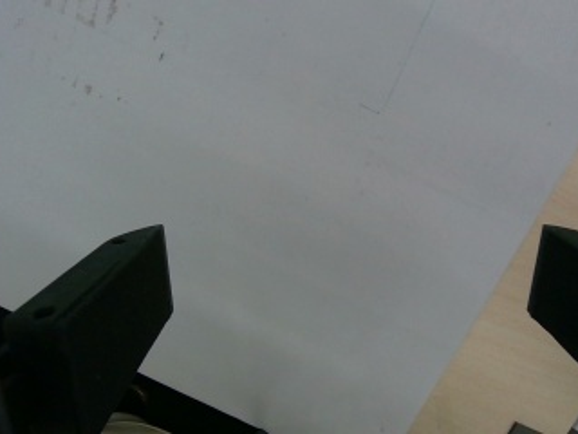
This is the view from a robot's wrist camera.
How distant is pixel column 363, row 179 from pixel column 401, row 24 in centimeters?
12.4
From where the camera sits, does pixel column 526, row 384 lie nearer than pixel column 452, row 51?
No.
What is the depth value of pixel column 363, row 179 in centimeters?
32.4
